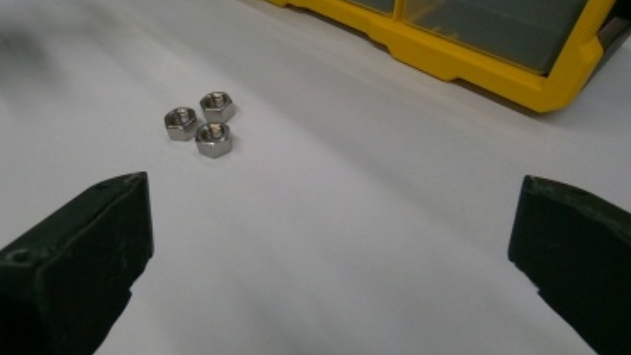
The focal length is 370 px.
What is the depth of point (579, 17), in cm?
20.7
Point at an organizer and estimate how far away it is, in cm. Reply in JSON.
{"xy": [506, 21], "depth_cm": 23.9}
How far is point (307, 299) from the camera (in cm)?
16.9
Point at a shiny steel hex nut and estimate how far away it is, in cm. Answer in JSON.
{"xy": [214, 140], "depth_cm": 24.5}
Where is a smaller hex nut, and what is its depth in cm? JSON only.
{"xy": [180, 119], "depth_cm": 25.3}
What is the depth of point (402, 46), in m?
0.293
